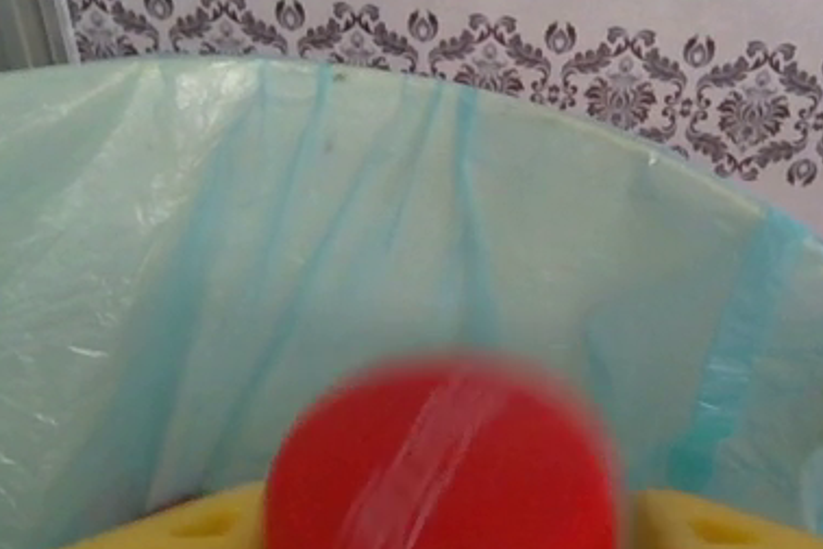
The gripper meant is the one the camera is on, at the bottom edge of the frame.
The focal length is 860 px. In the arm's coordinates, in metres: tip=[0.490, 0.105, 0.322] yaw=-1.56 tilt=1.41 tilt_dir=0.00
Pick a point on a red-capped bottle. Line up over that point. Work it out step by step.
Red-capped bottle: at (438, 537)
Where the gripper would land: (465, 531)
Error right in the image ≈ -0.003 m
Error up in the image ≈ -0.013 m
Image right, in the arm's axes = (cos(yaw), sin(yaw)) = (cos(-1.56), sin(-1.56)) = (0.011, -1.000)
Image up, in the arm's axes = (-sin(yaw), cos(yaw)) = (1.000, 0.011)
Move = error right × image right + error up × image up = -0.003 × (0.011, -1.000) + (-0.013) × (1.000, 0.011) = (-0.013, 0.003) m
Target = tip + move = (0.490, 0.105) + (-0.013, 0.003) = (0.477, 0.108) m
Distance to move = √((-0.013)² + 0.003²) = 0.013 m
Lined up already (within 0.02 m)? 0.013 < 0.02, so yes
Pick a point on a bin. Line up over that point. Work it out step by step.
Bin: at (38, 277)
Where the gripper would land: (465, 531)
Error right in the image ≈ -0.096 m
Error up in the image ≈ 0.095 m
Image right, in the arm's axes = (cos(yaw), sin(yaw)) = (cos(-1.56), sin(-1.56)) = (0.011, -1.000)
Image up, in the arm's axes = (-sin(yaw), cos(yaw)) = (1.000, 0.011)
Move = error right × image right + error up × image up = -0.096 × (0.011, -1.000) + 0.095 × (1.000, 0.011) = (0.094, 0.097) m
Target = tip + move = (0.490, 0.105) + (0.094, 0.097) = (0.584, 0.202) m
Distance to move = √(0.094² + 0.097²) = 0.135 m
Lined up already (within 0.02 m)? 0.135 ≥ 0.02, so no
